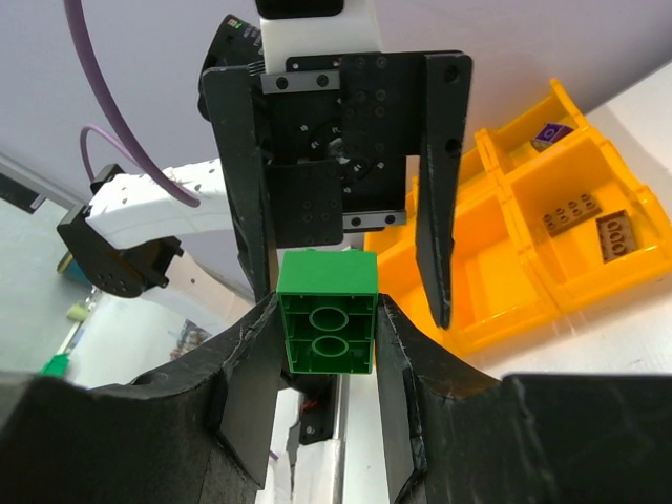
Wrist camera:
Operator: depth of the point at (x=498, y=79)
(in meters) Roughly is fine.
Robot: around 0.61 meters
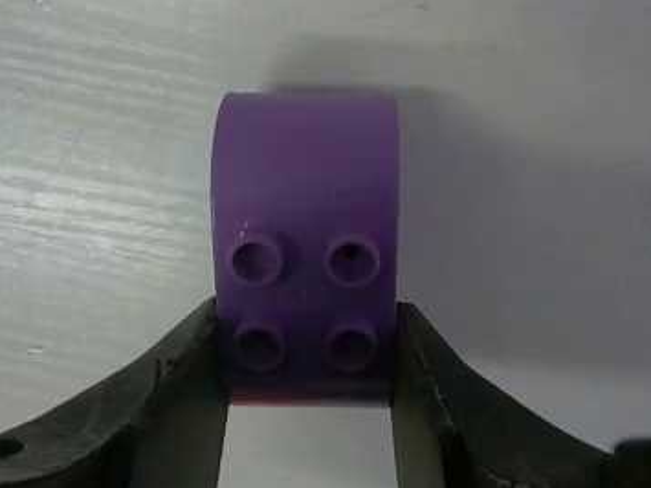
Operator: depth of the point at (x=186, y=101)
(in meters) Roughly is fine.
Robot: around 0.15 meters
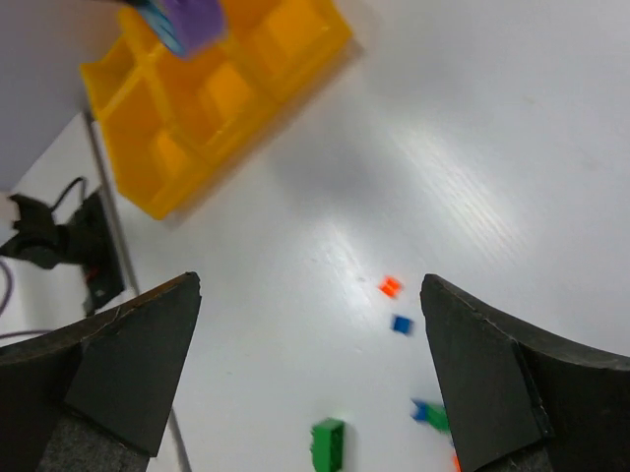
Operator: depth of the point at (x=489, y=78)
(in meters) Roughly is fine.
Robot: around 0.38 meters
